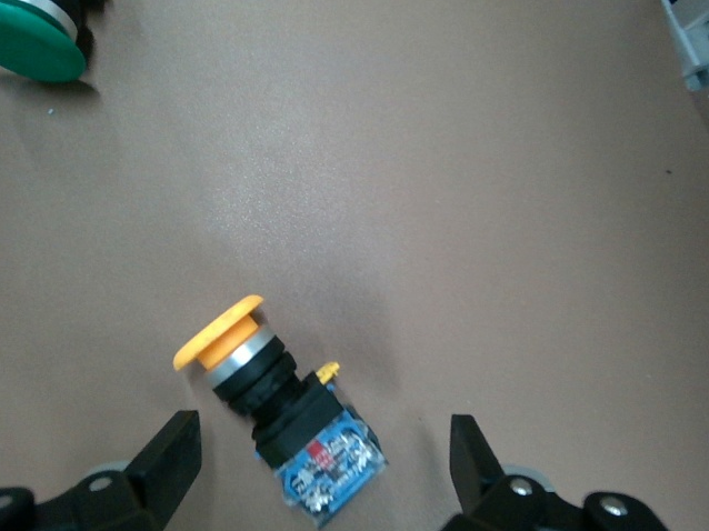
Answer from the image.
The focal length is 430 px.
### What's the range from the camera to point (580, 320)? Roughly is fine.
195 mm

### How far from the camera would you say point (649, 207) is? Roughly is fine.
207 mm

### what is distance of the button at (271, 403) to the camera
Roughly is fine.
145 mm

